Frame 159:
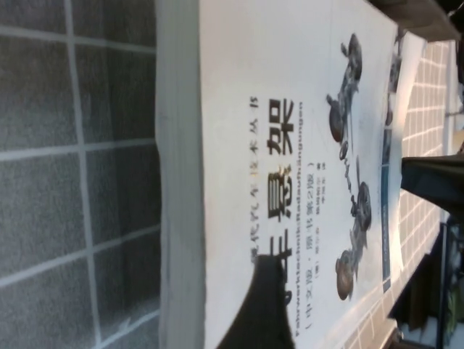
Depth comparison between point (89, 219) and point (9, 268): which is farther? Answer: point (89, 219)
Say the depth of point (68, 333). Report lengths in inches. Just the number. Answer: 6.3
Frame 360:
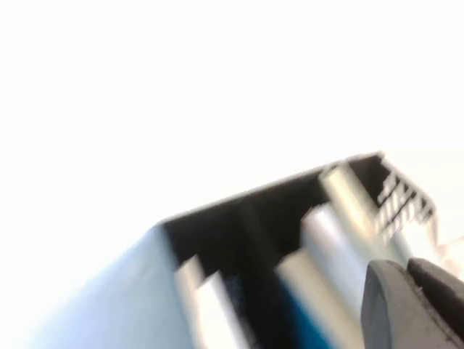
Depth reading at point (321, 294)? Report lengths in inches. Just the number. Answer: 15.7
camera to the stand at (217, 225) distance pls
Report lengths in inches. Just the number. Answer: 18.2
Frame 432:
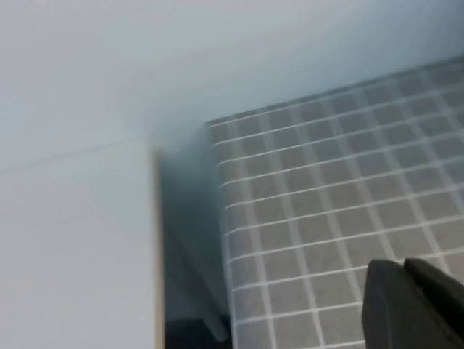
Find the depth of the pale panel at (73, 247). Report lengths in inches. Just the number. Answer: 23.8
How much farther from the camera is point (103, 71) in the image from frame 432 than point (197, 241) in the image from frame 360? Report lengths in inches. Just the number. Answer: 5.2
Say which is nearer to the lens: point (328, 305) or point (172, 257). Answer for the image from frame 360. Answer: point (328, 305)
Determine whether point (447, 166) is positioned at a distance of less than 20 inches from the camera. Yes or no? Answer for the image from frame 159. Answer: yes
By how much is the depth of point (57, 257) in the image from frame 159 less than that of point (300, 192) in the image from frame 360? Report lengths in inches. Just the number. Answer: 12.4
